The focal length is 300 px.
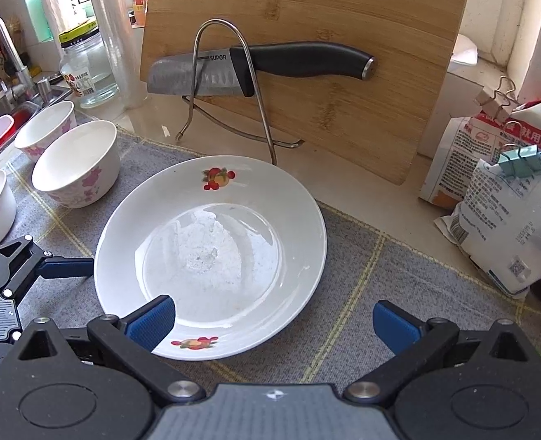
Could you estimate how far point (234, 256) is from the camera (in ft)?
0.780

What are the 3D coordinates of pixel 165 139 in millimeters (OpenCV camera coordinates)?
(-127, -98, 349)

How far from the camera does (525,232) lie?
166 millimetres

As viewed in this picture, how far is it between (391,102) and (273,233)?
13.6 centimetres

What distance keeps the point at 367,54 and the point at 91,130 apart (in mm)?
301

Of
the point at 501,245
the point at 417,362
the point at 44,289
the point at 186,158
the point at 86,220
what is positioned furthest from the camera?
the point at 186,158

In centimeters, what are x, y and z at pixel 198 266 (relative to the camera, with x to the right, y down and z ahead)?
(-5.6, 3.7, 23.4)

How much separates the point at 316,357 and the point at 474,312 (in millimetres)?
131

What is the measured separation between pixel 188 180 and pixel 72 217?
14.5 cm

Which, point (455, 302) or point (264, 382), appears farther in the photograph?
point (455, 302)

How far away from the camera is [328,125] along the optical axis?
229mm

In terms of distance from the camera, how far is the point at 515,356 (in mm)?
58

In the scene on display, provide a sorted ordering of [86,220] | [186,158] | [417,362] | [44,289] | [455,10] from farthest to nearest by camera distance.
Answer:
[186,158], [86,220], [44,289], [455,10], [417,362]

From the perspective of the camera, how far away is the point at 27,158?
37.1 cm

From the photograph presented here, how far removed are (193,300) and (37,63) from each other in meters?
1.028

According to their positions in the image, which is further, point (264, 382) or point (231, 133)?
point (231, 133)

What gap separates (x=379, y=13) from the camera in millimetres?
169

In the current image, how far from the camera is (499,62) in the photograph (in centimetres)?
25.5

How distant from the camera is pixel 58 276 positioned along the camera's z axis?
209mm

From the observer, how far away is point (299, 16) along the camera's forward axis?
204mm

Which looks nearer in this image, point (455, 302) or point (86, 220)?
point (455, 302)

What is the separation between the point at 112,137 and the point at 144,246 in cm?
13.4

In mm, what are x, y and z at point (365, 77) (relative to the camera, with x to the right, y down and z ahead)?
(61, -93, 177)
